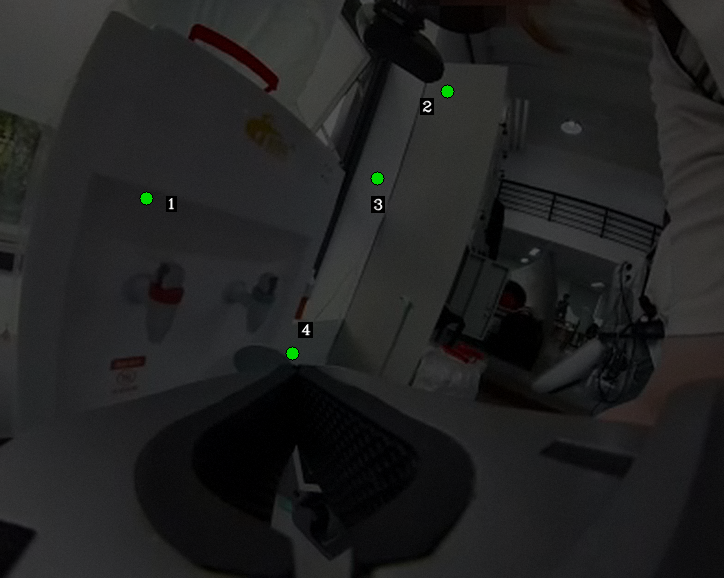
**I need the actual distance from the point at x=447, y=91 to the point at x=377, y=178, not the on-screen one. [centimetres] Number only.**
59.4

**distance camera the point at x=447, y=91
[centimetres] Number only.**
121.9

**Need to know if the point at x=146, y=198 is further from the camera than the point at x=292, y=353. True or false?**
False.

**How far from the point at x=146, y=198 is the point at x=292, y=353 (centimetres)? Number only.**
107.0

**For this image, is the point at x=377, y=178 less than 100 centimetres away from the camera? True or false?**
False.

